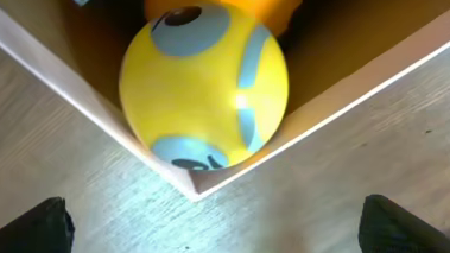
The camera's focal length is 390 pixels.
Counting only the direction the gripper points, the yellow ball is ahead of the jaw tips by 33 mm.
The TCP must translate sideways to align with the yellow ball, by 3 mm left.
